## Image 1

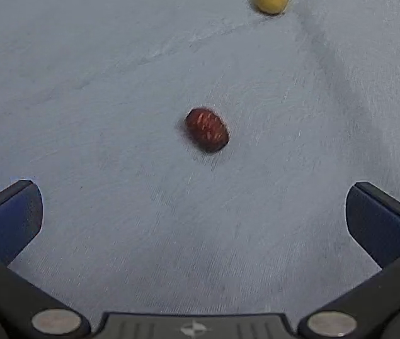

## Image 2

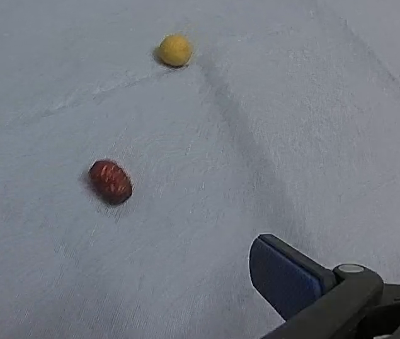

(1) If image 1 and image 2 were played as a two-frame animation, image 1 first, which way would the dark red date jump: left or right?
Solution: left
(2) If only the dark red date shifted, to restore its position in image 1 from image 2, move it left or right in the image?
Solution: right
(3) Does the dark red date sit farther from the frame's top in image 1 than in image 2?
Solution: no
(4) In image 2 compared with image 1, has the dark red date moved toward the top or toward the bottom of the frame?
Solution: toward the bottom
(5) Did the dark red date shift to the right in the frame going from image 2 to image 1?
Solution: yes
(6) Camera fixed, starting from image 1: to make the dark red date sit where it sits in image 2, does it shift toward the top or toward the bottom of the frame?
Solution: toward the bottom
